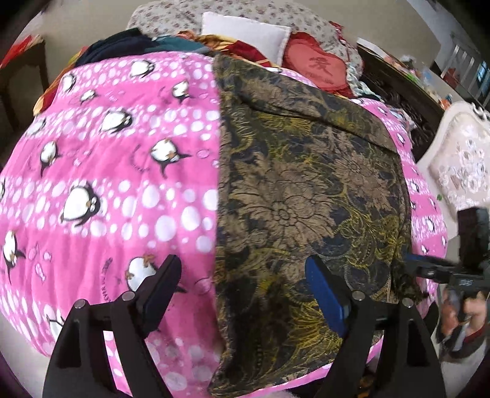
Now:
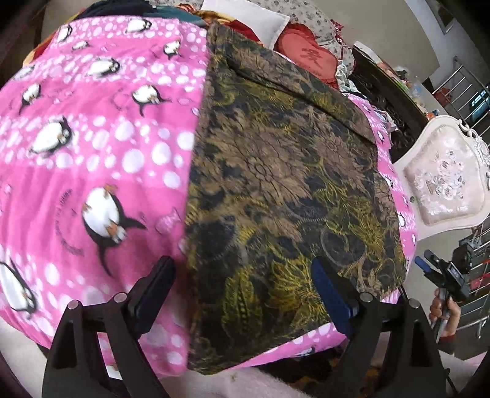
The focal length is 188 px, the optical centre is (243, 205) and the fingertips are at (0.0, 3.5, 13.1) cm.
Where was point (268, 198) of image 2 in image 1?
[291, 243]
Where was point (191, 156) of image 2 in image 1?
[217, 217]
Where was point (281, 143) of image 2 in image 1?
[304, 178]
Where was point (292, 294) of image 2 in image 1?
[310, 332]
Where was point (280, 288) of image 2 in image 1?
[299, 328]
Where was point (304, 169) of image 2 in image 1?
[328, 202]
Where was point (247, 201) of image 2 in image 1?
[270, 252]
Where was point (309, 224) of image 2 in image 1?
[332, 262]
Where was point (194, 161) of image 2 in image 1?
[219, 221]
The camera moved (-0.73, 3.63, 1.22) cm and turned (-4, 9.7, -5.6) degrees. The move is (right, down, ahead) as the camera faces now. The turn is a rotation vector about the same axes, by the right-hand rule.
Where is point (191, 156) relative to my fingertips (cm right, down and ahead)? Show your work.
Match in image 1: (217, 217)
Lens distortion: small
With the camera's turn undone = (217, 217) rotated by (4, -9.7, 5.6) degrees = (183, 200)
Shift in y = 200 - 156 = 44 px
Pixels from centre = 200 - 205 = -5 px
Depth = (focal length · move down - pixels from centre · move ahead) / shift = (188 · 3.63 - (-5) · 1.22) / 44 = (682.44 - (-6.1)) / 44 = 688.54 / 44 = 15.6 cm
Right of the camera ≈ -4.5 cm
Down from the camera ≈ -4.2 cm
From the fingertips = (right, down, depth) - fingertips = (-4.5, -4.2, 15.6) - (0.0, 3.5, 13.1) = (-4.5, -7.7, 2.5) cm
Between the fingers? no
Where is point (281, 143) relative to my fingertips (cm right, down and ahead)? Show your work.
Match in image 1: (304, 178)
Lens distortion: too large to triangulate
Estimated depth ≈ 23.8 cm
Right of the camera ≈ 5.2 cm
Down from the camera ≈ -8.2 cm
From the fingertips = (right, down, depth) - fingertips = (5.2, -8.2, 23.8) - (0.0, 3.5, 13.1) = (5.2, -11.7, 10.7) cm
Between the fingers? no
